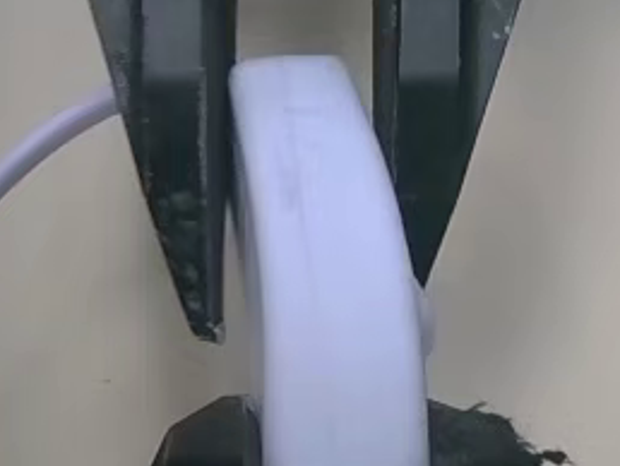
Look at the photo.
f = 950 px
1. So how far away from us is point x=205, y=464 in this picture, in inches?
That's 2.9 inches.
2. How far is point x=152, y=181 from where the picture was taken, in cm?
Around 10.4 centimetres.
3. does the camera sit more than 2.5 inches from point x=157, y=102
yes
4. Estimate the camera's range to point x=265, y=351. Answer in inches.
Approximately 3.1 inches.
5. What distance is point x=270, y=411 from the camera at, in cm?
Around 7.5 centimetres.
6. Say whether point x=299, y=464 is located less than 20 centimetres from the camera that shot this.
yes
